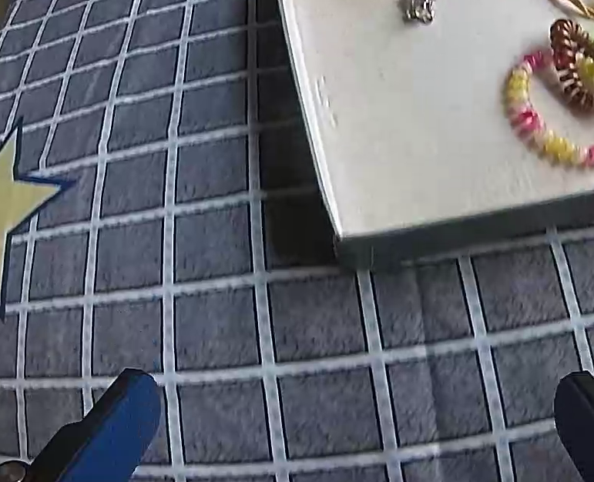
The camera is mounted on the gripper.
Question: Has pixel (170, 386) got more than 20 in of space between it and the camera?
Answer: no

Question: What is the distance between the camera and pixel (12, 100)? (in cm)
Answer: 28.1 cm

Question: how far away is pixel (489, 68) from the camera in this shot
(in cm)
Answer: 22.2 cm

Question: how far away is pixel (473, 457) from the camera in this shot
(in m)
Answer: 0.159 m

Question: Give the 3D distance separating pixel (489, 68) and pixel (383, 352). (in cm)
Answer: 15.5 cm

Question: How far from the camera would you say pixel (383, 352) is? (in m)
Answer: 0.180 m

